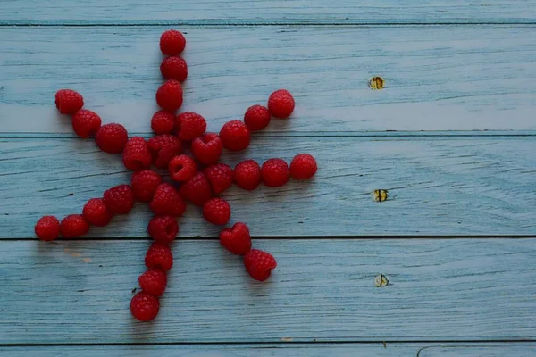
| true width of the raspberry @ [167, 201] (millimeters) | 24 |
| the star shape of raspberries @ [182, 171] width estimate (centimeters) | 20 |
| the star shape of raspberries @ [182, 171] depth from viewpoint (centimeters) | 63 |
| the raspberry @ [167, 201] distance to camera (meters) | 0.63 |
